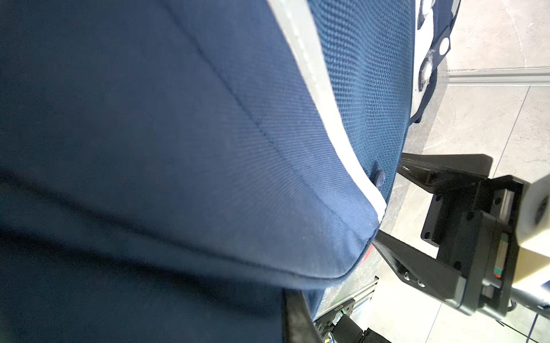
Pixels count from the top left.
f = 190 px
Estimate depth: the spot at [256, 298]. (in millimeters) 71 mm.
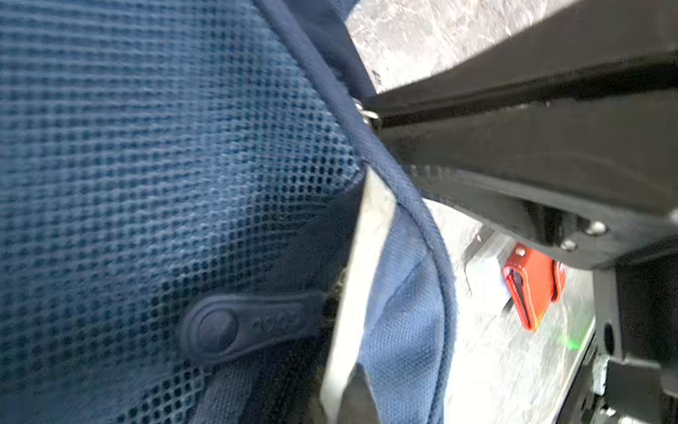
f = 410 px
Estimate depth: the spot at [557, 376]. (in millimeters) 426 mm.
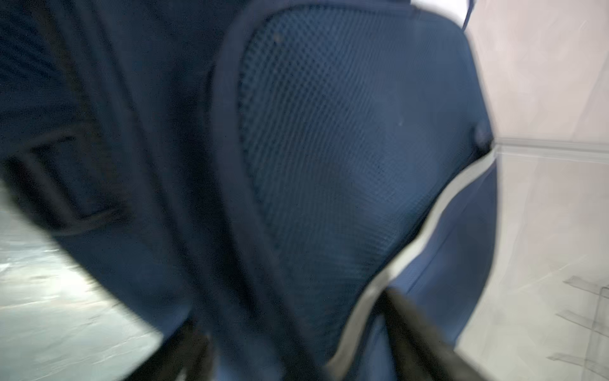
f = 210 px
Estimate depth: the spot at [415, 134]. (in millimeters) 100 mm.
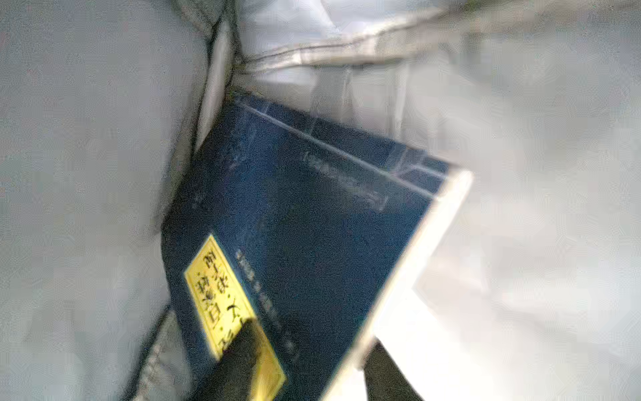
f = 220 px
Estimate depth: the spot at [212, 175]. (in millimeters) 172 mm.
